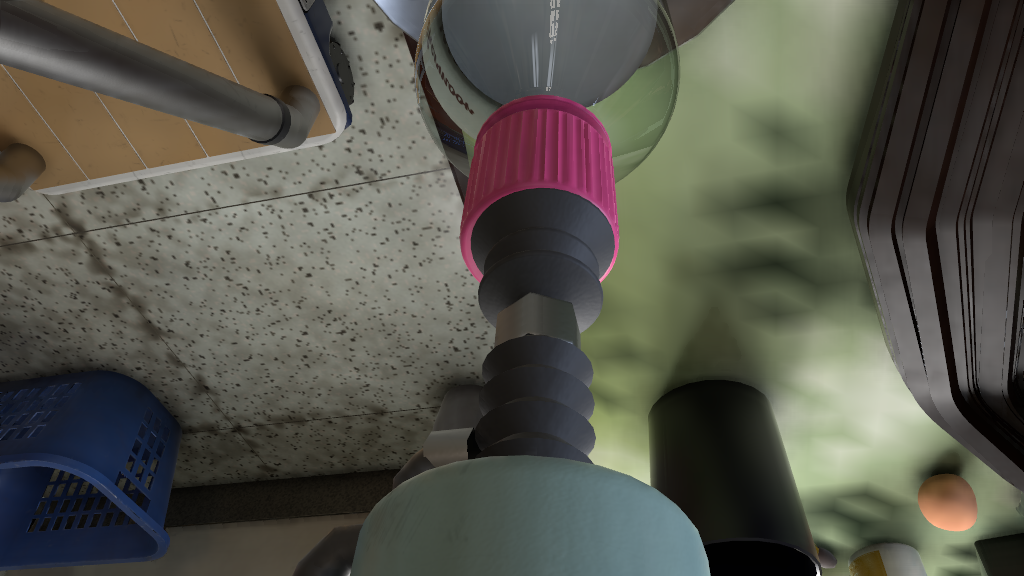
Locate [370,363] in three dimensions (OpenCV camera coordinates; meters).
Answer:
(-0.291, 0.155, 1.487)

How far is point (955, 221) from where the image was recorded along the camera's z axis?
34.8 cm

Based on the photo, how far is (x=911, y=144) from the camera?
1.080ft

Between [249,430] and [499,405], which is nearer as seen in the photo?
[499,405]

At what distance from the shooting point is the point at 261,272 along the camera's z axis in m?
1.329

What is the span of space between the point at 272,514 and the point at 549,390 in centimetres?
182.2

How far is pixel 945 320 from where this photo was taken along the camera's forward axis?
0.384 meters

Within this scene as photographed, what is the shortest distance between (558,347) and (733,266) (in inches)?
13.96

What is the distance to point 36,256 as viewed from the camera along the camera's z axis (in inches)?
52.55

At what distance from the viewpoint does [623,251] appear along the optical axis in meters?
0.428

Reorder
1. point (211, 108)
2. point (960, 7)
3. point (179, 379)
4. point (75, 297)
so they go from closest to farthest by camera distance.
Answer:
point (960, 7) < point (211, 108) < point (75, 297) < point (179, 379)

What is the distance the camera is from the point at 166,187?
3.961ft

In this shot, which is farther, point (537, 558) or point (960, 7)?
point (960, 7)

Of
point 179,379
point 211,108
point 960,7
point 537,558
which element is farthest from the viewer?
point 179,379

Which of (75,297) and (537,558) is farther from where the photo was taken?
(75,297)

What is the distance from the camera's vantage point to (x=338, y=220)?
123.4 cm

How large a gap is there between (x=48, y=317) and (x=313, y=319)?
544 mm

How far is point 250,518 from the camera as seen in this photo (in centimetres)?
174.6

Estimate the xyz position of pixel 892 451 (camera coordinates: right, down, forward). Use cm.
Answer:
(28.8, 12.4, 54.7)

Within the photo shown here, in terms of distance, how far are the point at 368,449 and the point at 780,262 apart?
1424 millimetres

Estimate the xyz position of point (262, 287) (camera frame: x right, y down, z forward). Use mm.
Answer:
(-468, -1, 1355)

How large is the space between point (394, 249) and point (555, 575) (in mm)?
1230

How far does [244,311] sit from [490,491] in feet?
4.695
